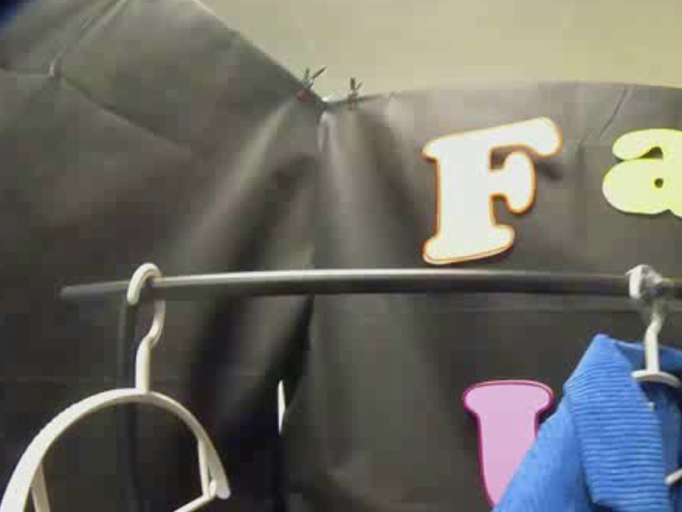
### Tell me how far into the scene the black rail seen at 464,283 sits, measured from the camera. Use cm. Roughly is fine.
32

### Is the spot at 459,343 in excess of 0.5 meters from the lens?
Yes.

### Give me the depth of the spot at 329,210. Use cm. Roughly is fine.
99

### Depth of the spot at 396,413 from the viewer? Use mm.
777

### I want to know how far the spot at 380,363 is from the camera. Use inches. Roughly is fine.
32

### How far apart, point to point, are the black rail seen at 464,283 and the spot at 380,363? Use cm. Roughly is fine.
54

